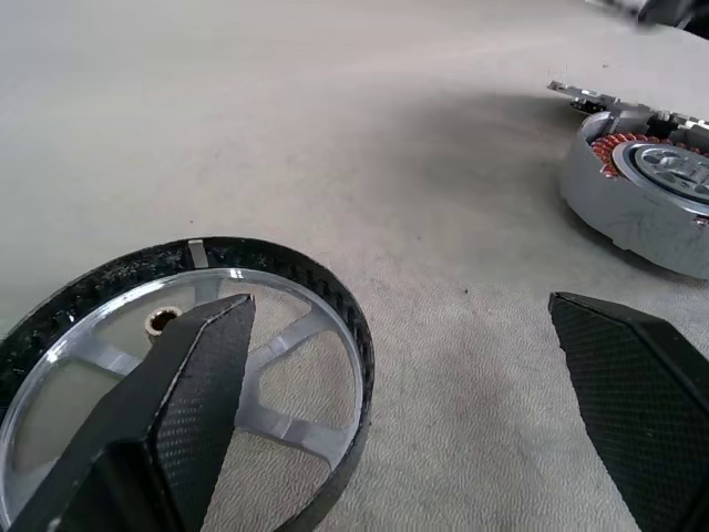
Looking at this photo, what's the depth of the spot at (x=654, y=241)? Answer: Maybe 13.4 cm.
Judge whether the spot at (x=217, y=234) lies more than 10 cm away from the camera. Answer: yep
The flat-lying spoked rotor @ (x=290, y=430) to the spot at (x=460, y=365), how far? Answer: Somewhere around 4.6 cm.
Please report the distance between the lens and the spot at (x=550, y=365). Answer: Maybe 11.3 cm.
